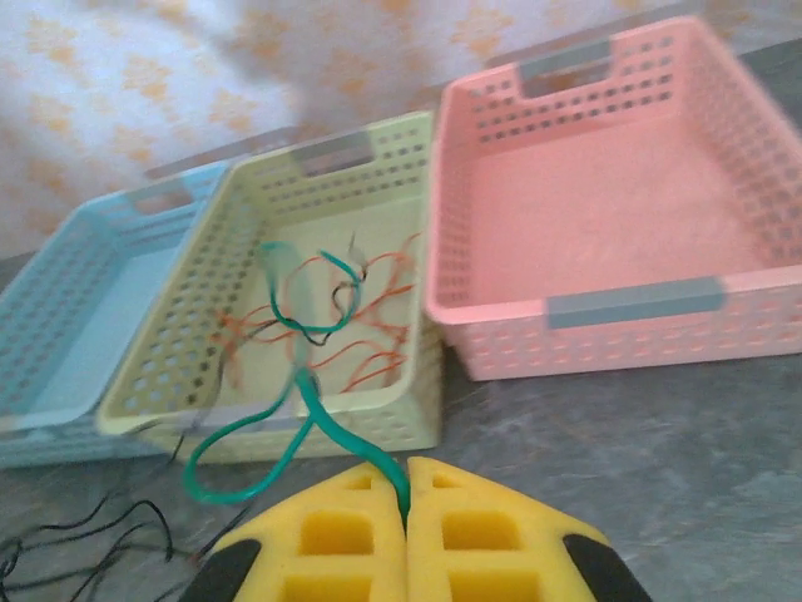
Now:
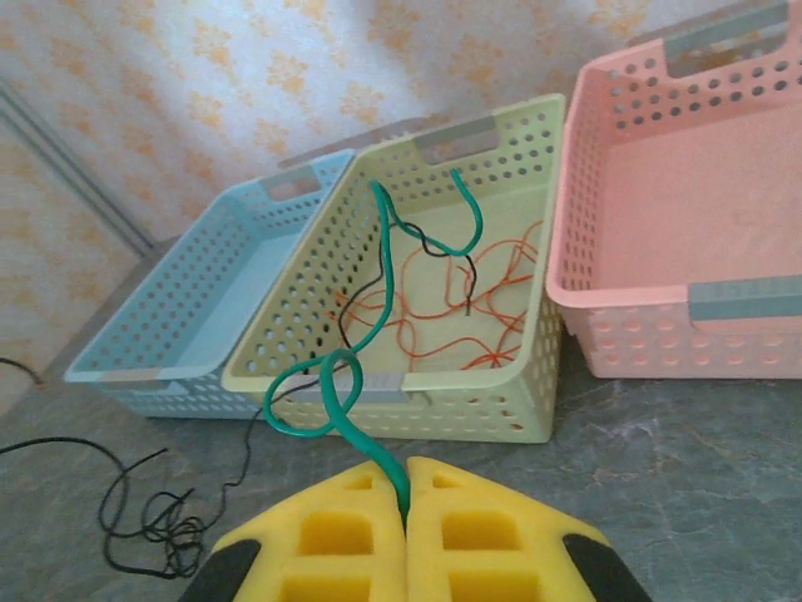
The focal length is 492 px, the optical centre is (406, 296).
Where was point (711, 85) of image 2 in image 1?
[557, 106]
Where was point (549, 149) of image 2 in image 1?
[421, 162]
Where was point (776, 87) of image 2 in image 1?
[608, 109]
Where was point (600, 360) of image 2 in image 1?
[477, 366]
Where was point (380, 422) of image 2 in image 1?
[275, 445]
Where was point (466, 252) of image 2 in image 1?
[349, 265]
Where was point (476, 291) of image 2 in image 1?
[361, 304]
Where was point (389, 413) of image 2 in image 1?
[283, 436]
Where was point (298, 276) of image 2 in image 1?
[177, 299]
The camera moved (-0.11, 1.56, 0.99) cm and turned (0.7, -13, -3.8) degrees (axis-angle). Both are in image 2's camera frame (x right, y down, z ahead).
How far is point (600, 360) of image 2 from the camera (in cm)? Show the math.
Match in image 1: (477, 366)
Lens distortion: small
Without the rotation = (477, 366) rotated by (-0.7, 13, 3.8) degrees = (592, 385)
Shift in y = 385 - 360 = 25 px
Pixels from centre = 385 - 296 = 89 px
Depth = (focal length · move down - pixels from centre · move ahead) / shift = (492 · 1.56 - 89 · 0.99) / 25 = (767.52 - 88.11) / 25 = 679.41 / 25 = 27.2 cm
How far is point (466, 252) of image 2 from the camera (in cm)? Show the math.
Match in image 1: (349, 265)
Lens distortion: small
Without the rotation = (349, 265) rotated by (-0.7, 13, 3.8) degrees = (463, 271)
Shift in y = 271 - 252 = 19 px
Pixels from centre = 271 - 296 = -25 px
Depth = (focal length · move down - pixels from centre · move ahead) / shift = (492 · 1.56 - (-25) · 0.99) / 19 = (767.52 - (-24.75)) / 19 = 792.27 / 19 = 41.7 cm
